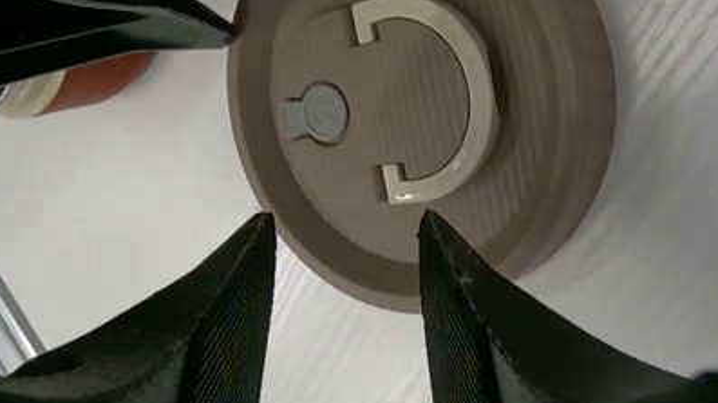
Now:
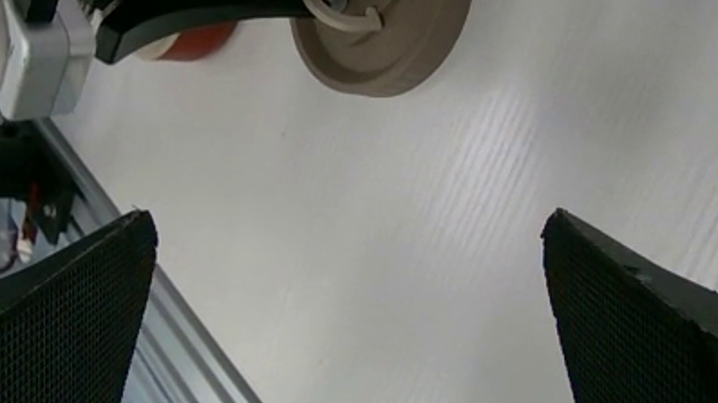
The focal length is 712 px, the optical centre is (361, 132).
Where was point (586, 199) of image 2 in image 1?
out of view
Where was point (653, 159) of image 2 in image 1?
out of view
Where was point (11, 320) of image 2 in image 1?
on the gripper
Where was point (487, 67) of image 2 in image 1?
hidden
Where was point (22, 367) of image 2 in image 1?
on the gripper
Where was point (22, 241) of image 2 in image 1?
out of view
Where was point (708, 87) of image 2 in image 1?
out of view
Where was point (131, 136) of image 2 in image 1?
out of view
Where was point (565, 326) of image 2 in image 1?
on the gripper
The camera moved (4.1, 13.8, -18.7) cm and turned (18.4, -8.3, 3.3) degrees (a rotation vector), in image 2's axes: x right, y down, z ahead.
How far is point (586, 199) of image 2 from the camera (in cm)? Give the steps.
Same point in image 1: out of view, so can't triangulate
Depth ≈ 28.0 cm
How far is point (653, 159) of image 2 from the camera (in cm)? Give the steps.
Same point in image 1: out of view, so can't triangulate
Depth ≈ 26.0 cm
